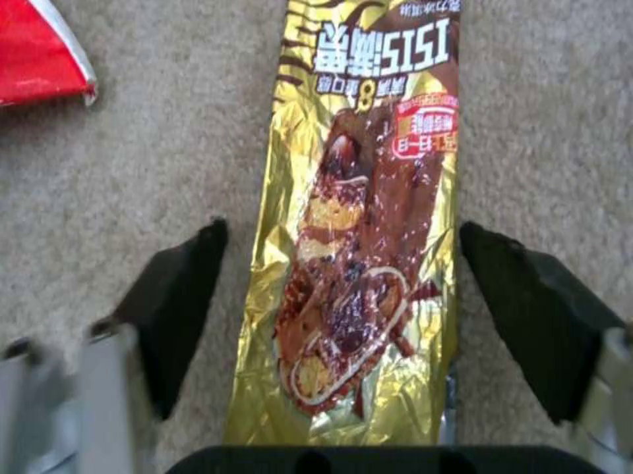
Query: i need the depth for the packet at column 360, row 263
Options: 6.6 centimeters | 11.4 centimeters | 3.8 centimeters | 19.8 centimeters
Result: 11.4 centimeters
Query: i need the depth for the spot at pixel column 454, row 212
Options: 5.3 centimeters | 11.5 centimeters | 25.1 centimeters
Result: 11.5 centimeters
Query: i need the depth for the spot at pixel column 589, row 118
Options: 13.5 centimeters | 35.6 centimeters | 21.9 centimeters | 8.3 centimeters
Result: 13.5 centimeters
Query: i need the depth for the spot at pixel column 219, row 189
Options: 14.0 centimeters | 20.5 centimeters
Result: 14.0 centimeters
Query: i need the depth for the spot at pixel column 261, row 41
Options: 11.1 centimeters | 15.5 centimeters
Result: 15.5 centimeters
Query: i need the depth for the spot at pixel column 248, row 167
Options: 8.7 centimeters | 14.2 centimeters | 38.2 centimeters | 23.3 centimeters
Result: 14.2 centimeters
